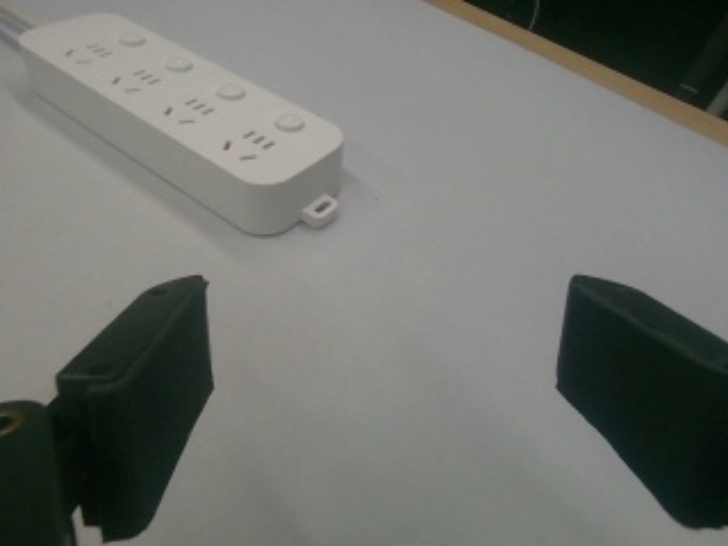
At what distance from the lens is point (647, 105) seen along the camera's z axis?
429mm

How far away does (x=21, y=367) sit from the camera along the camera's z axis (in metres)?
0.17

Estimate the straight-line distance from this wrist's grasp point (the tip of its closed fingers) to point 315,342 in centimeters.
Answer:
9.3

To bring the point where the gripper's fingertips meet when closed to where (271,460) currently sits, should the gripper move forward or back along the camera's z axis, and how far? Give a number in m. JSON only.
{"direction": "forward", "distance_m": 0.053}

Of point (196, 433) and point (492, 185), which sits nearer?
point (196, 433)

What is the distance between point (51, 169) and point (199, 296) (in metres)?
0.21

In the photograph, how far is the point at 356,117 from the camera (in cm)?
32.3

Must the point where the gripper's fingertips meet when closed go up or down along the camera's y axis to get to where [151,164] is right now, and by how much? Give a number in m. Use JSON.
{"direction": "up", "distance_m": 0.065}

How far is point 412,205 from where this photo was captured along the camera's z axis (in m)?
0.27

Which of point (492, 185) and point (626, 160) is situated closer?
point (492, 185)

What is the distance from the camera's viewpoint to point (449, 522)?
6.39 inches

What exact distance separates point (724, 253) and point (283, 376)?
0.25 metres

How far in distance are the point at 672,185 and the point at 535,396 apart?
0.20m

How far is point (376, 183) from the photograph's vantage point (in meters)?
0.28

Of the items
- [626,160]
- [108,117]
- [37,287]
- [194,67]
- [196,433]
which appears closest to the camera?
[196,433]

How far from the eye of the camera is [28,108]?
276 mm

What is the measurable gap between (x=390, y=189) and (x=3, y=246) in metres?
0.19

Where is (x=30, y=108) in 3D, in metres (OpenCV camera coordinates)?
(-0.197, -0.098, 0.276)

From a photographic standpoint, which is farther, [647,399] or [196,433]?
[196,433]

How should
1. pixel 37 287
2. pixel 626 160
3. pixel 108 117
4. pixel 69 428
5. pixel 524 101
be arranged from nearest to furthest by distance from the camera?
pixel 69 428 → pixel 37 287 → pixel 108 117 → pixel 626 160 → pixel 524 101

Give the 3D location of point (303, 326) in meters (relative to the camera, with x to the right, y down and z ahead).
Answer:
(-0.026, 0.022, 0.206)

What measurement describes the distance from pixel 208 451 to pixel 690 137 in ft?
1.28

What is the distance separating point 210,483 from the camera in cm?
15.7

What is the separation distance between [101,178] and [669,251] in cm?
30.5

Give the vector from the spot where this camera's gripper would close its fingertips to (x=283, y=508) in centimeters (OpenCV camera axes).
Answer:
(-2.7, 6.7, 4.3)

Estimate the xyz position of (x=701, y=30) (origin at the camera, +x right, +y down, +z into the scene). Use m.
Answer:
(1.109, -0.799, 1.706)

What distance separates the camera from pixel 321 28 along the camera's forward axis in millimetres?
408
